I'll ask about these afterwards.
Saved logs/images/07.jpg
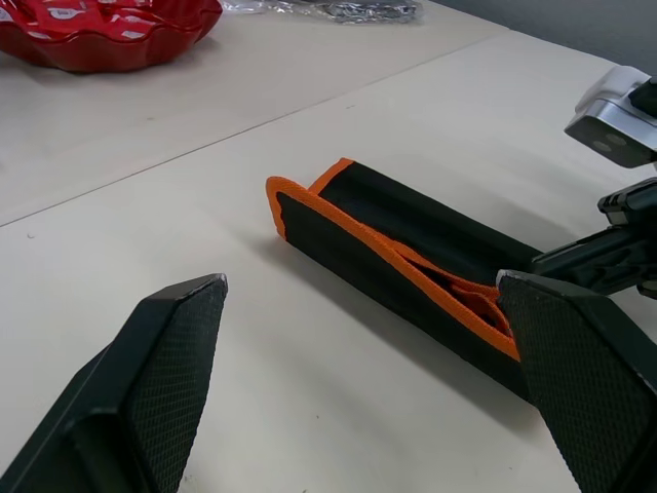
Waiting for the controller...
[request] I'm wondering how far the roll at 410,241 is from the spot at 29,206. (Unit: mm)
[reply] ~247mm
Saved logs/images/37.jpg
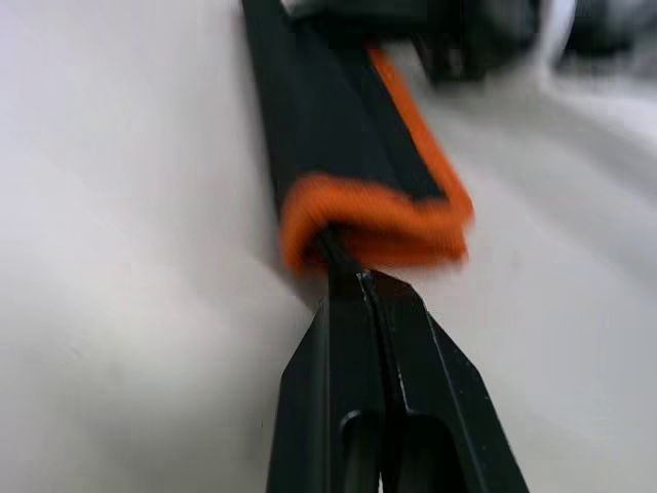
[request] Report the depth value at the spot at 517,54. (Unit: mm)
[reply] ~176mm
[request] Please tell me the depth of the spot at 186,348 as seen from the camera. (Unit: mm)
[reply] ~109mm
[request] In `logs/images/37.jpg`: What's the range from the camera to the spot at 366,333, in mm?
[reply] ~66mm
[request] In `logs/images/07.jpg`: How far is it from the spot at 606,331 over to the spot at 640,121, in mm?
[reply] ~172mm
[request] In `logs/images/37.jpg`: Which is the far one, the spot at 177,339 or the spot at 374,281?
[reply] the spot at 177,339
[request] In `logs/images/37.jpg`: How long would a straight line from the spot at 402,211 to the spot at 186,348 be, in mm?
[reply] ~71mm
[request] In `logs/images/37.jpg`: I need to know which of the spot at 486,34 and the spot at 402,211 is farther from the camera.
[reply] the spot at 486,34
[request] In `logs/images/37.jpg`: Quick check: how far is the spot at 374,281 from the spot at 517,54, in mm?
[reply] ~149mm
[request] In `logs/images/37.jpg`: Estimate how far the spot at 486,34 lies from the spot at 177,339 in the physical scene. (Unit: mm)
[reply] ~172mm
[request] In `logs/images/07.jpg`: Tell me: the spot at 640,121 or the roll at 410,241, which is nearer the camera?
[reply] the spot at 640,121
